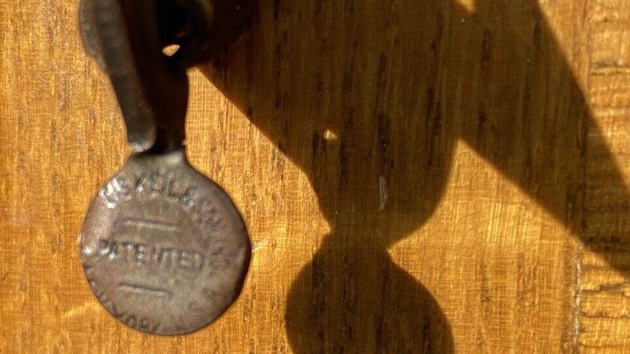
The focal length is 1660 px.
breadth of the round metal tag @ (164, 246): 2.7 cm
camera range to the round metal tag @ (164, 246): 27.1 cm
